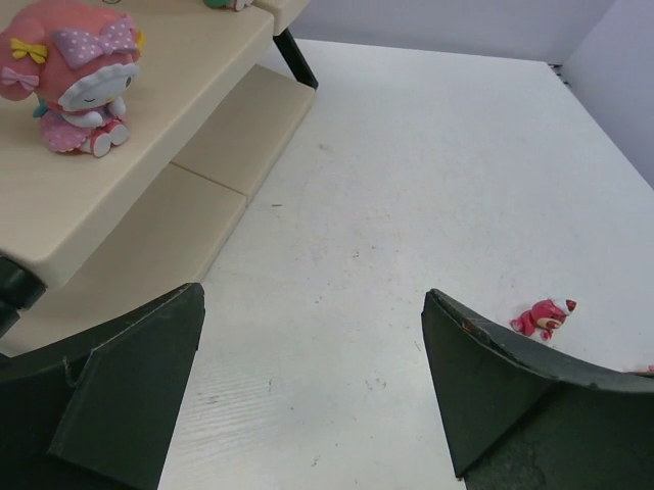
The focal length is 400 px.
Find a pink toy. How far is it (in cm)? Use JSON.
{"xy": [68, 51], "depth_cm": 13.7}
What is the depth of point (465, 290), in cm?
49.1
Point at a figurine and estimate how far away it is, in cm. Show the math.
Pixel: (546, 316)
Edge pixels: (536, 303), (554, 330)
Apparent size = √((554 - 536)² + (330 - 303)²) = 32 px
Physical size ≈ 3.5 cm
Depth = focal length · physical size / apparent size = 400 · 3.5 / 32 = 43.8 cm
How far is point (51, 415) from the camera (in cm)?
6.8
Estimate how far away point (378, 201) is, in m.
0.534
